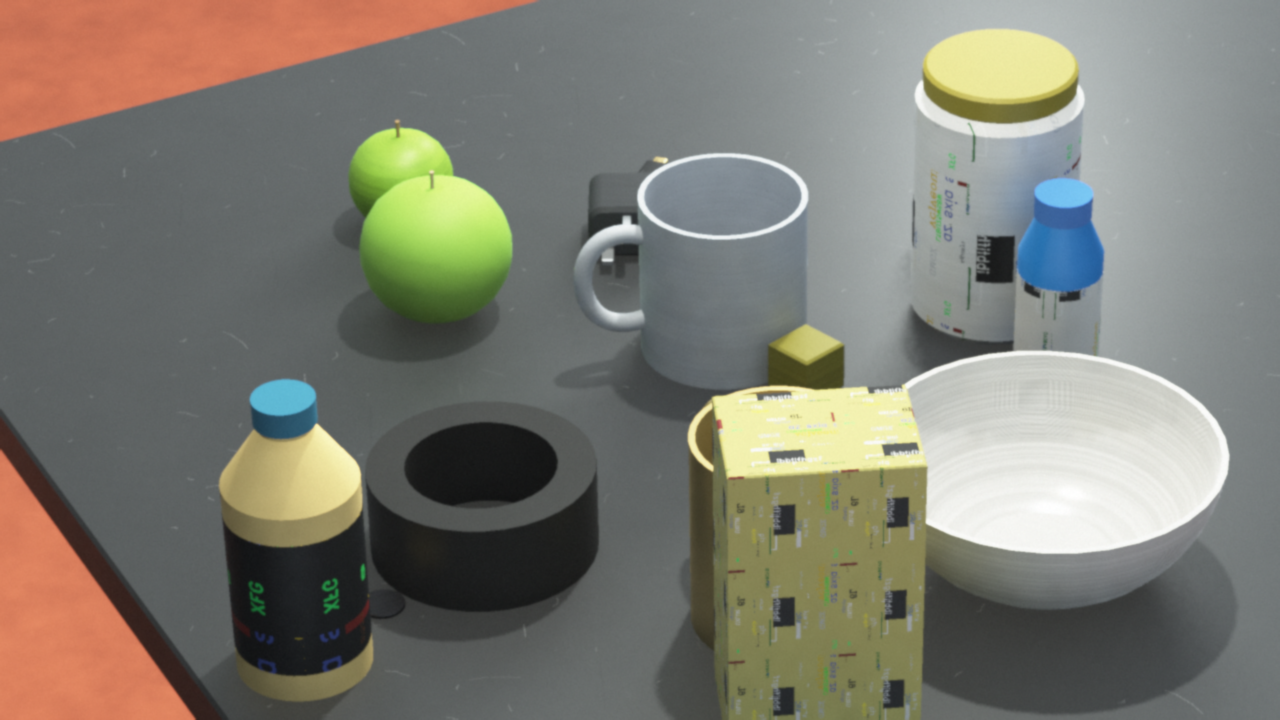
From the jar at x=986, y=171 to point x=570, y=189 it is 31 cm.
The distance between the lens and the mug at x=708, y=279 is 192 cm.
The camera is separated from point x=860, y=433 by 163 cm.
The jar at x=986, y=171 is at a depth of 193 cm.
Of the pair point x=45, y=327 and the box at x=819, y=555, the one farther out is point x=45, y=327.
The camera sees the bowl at x=1061, y=476 at a depth of 186 cm.
Point x=78, y=148 lies at roughly 219 cm from the camera.
The distance between the camera and point x=531, y=423 comes out to 185 cm.
